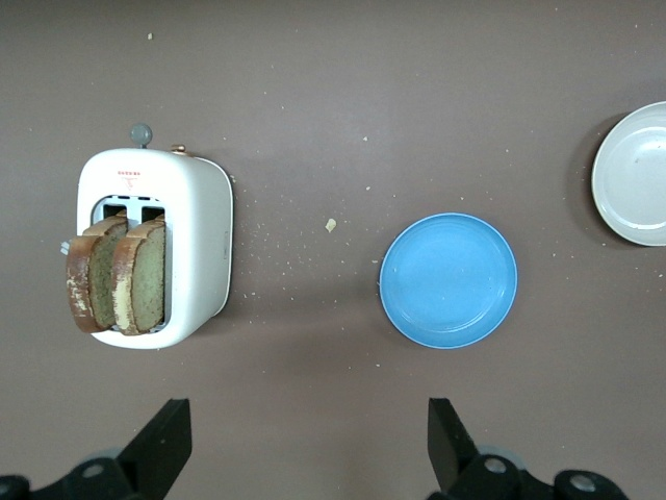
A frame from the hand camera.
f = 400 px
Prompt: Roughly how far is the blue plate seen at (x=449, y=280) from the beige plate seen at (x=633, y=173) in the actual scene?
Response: 11.5 in.

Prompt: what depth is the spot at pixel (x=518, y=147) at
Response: 22.5 in.

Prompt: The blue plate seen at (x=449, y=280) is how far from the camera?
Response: 23.4 in.

